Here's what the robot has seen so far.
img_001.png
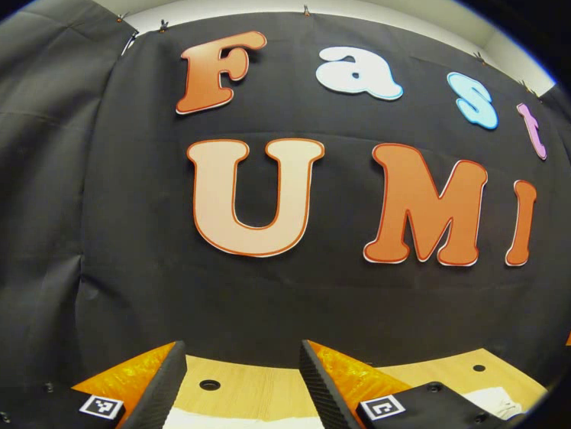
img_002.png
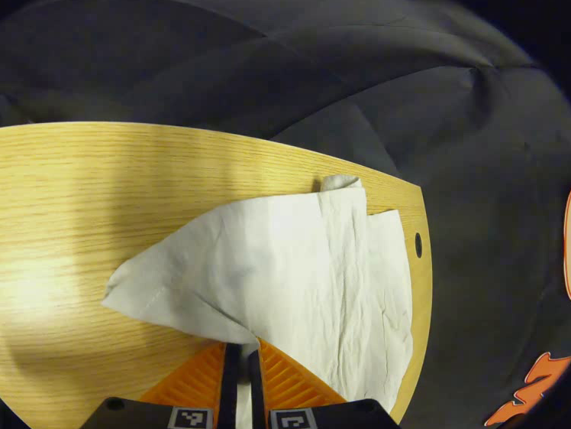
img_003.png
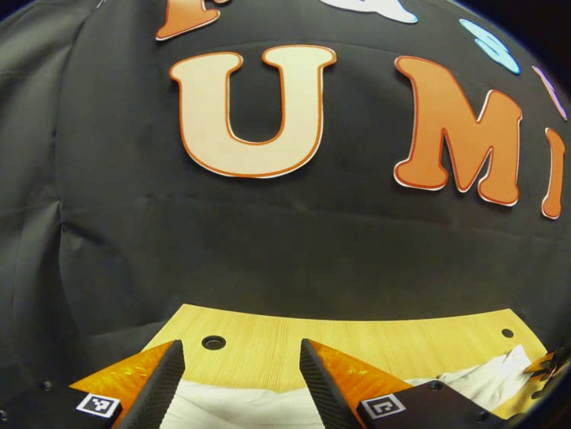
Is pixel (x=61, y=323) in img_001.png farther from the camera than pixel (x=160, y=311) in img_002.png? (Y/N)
Y
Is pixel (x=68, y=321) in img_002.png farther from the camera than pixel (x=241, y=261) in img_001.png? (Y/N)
N
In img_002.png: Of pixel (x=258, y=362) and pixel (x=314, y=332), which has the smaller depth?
pixel (x=258, y=362)
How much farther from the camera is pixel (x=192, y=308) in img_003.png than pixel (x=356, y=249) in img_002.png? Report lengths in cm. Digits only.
32.9
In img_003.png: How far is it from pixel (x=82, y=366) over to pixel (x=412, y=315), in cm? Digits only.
91.4
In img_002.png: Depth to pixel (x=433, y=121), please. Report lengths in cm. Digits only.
45.1
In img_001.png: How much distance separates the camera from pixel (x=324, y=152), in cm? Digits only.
57.2
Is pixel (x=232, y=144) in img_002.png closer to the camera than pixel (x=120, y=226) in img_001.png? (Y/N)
Y
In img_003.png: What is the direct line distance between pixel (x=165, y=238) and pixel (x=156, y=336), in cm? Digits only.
26.8
